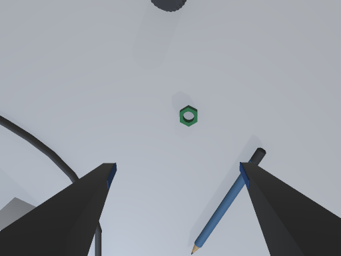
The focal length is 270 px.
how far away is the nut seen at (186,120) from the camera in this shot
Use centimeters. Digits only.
20
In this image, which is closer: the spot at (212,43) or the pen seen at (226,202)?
spot at (212,43)
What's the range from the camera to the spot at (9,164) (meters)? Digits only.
0.24
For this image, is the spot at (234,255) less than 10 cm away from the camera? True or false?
False.
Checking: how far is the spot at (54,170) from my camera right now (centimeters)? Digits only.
23
